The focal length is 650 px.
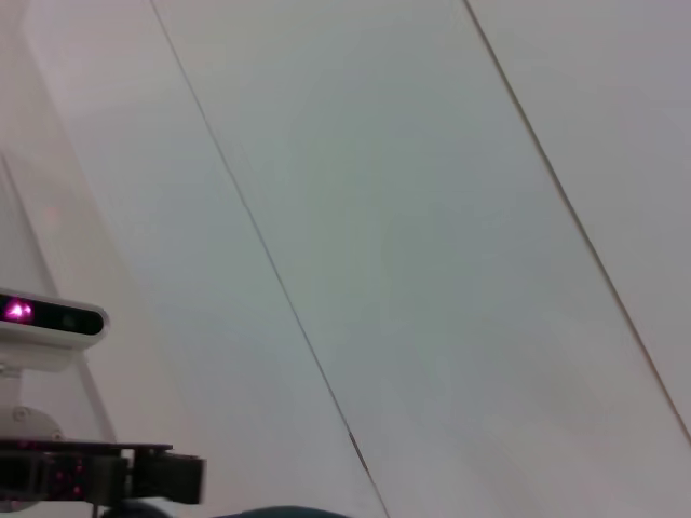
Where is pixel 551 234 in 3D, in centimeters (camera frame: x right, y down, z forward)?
(14.7, -2.0, 48.7)

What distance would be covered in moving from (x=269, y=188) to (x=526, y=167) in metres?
0.315

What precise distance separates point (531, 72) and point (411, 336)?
0.265 meters

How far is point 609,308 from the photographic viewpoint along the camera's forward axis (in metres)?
0.469

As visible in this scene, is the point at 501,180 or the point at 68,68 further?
the point at 68,68

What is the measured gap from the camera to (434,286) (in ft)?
1.914

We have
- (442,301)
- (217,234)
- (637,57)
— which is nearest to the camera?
(637,57)

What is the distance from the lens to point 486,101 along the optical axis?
19.73 inches

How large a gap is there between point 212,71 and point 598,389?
517 mm

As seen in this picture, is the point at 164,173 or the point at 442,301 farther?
the point at 164,173

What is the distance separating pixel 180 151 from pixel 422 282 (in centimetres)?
39.1

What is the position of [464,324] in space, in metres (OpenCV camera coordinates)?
(0.098, 0.055, 0.570)

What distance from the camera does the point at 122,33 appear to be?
33.22 inches

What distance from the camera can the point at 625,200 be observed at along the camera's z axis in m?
0.439

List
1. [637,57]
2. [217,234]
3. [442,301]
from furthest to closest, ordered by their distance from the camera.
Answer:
[217,234] > [442,301] > [637,57]

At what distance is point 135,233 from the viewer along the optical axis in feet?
3.136

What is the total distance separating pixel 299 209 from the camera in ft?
2.252

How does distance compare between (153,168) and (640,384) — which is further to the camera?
(153,168)

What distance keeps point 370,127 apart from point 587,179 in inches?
8.21

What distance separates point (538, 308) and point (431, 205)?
12.5cm

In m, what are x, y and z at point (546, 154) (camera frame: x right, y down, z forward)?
(0.140, -0.077, 0.473)

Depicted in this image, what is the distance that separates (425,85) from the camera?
0.536 metres

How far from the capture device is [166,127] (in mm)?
826
